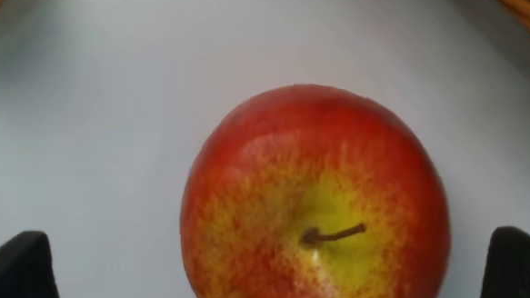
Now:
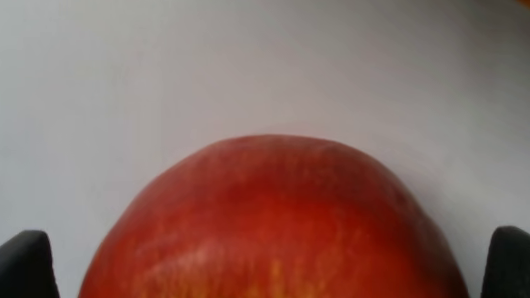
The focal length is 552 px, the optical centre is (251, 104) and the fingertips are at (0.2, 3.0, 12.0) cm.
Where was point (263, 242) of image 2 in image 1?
[337, 131]
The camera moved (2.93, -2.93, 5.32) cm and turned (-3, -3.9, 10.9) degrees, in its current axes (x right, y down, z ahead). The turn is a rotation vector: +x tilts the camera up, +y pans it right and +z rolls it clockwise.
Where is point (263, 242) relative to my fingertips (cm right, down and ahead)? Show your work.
Same point in image 1: (337, 131)
Lens distortion: small
Corrected for the turn = (337, 131) rotated by (3, 3.9, -10.9) degrees = (377, 82)
Parallax in y = 82 - 242 = -160 px
Pixels from centre = 82 - 104 = -22 px
Depth = (focal length * move down - pixels from centre * move ahead) / parallax = (552 * (-2.93) - (-22) * 5.32) / (-160) = (-1617.36 - (-117.04)) / (-160) = -1500.32 / (-160) = 9.4 cm
Right of the camera = (x - centre x) * depth / focal length = (263 - 251) * 9.4 / 552 = 0.2 cm
Down from the camera = (y - centre y) * depth / focal length = (242 - 104) * 9.4 / 552 = 2.4 cm
From the fingertips = (right, down, depth) - fingertips = (0.2, 2.4, 9.4) - (0.2, 3.0, 12.0) = (0.0, -0.6, -2.6) cm
Is that point where the fingertips would close? maybe
